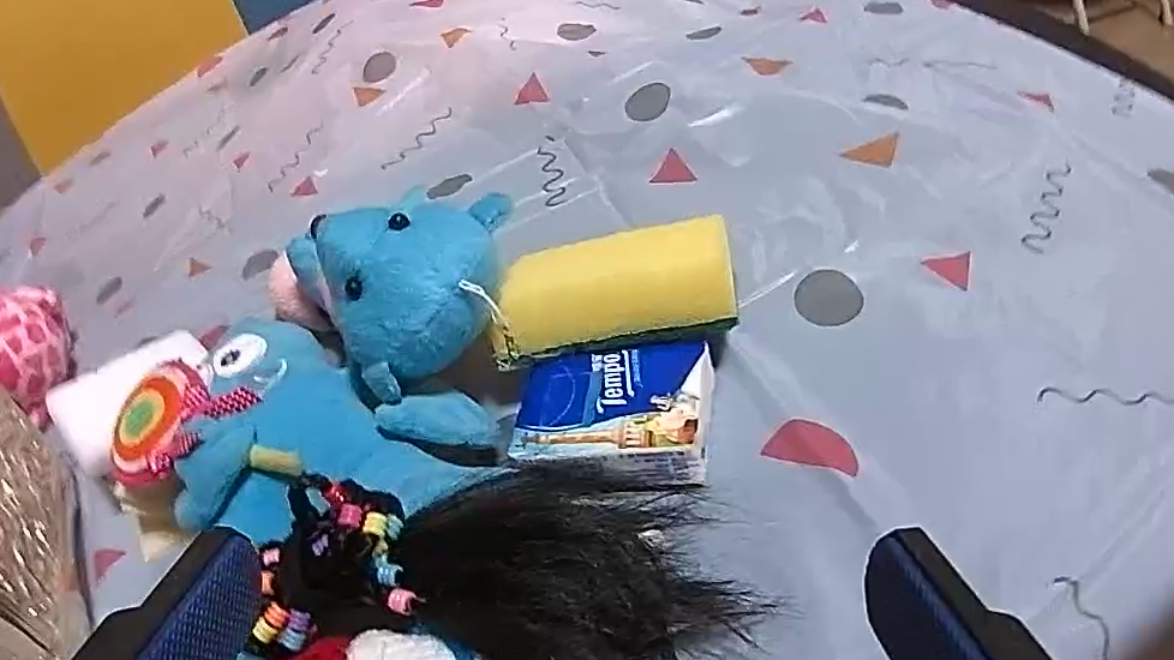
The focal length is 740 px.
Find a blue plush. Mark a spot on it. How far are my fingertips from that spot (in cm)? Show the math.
Where the fingertips would meet: pixel (566, 516), depth ≈ 12.9 cm
Blue plush: pixel (394, 273), depth ≈ 26.0 cm
Forward = object depth - fingertip depth = 26.0 - 12.9 = 13.1 cm
Right of the fingertips ≈ -6.1 cm
Down from the fingertips ≈ -5.1 cm
Total distance = √(forward² + right² + down²) = √(13.1² + (-6.1)² + (-5.1)²) = 15.3 cm
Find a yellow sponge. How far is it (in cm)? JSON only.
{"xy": [668, 279], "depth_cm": 27.8}
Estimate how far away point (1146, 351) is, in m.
0.224
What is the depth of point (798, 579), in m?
0.217
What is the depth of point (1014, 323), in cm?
25.9
